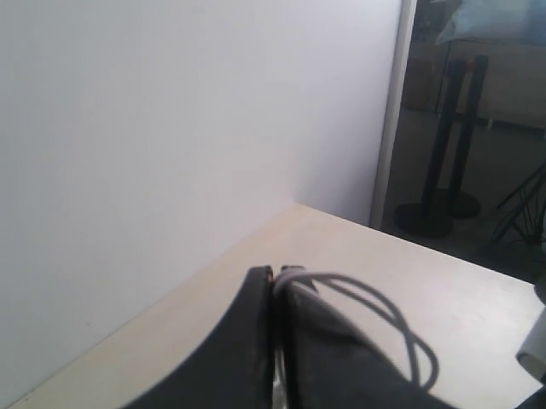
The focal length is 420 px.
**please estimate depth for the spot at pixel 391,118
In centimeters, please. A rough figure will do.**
The spot at pixel 391,118 sits about 144 centimeters away.

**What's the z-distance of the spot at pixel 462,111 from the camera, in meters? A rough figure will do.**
The depth is 2.63 meters.

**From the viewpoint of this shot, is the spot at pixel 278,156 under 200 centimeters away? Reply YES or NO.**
YES

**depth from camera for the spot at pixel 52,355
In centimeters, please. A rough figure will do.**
It's roughly 56 centimeters from the lens.

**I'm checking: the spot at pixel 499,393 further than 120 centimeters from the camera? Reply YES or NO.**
NO

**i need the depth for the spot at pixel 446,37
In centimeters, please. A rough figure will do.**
Estimated at 346 centimeters.

